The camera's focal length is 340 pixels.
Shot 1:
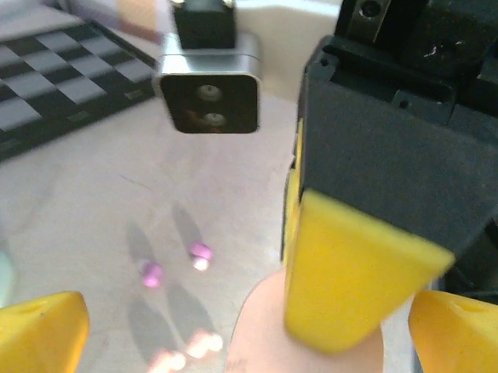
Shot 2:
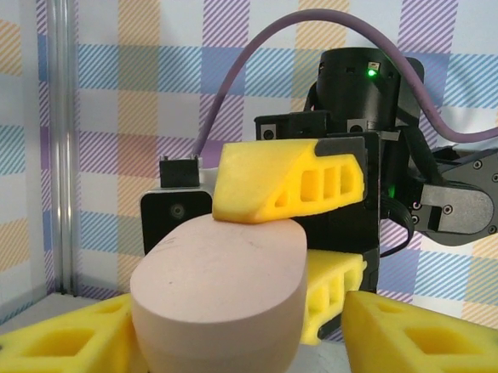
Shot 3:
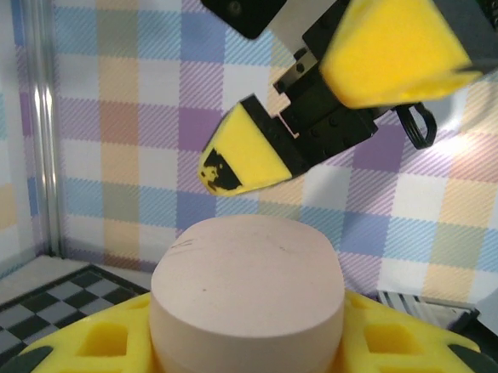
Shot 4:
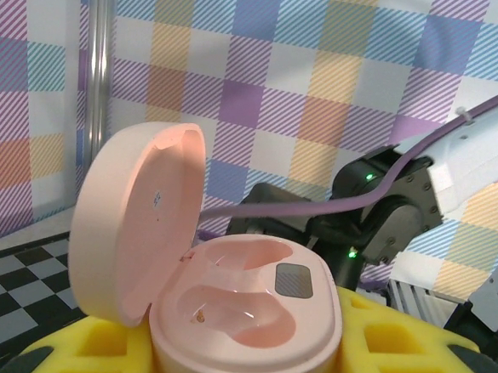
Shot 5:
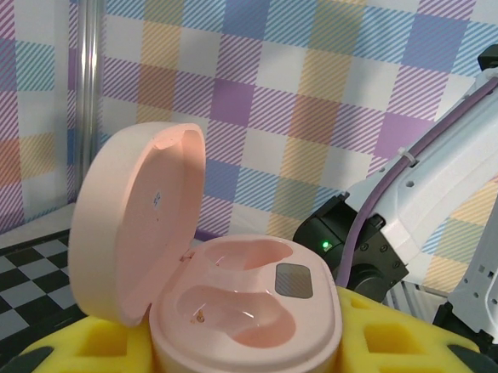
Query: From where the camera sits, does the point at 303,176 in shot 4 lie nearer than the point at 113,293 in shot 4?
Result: nope
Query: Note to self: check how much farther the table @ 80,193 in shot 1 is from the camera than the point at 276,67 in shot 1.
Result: approximately 209mm
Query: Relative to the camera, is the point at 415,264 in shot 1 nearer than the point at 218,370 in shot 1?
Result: yep
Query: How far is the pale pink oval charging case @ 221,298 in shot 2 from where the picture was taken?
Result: approximately 65mm
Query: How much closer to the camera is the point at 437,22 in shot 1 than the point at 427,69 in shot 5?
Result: 529mm
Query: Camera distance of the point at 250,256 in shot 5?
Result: approximately 96mm
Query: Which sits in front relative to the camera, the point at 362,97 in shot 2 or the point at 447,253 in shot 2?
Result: the point at 362,97 in shot 2
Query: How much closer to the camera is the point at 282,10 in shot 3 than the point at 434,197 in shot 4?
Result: 67mm
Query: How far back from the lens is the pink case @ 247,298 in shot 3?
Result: approximately 57mm
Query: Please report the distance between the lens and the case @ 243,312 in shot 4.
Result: approximately 66mm
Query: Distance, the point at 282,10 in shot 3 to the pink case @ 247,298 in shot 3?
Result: approximately 184mm
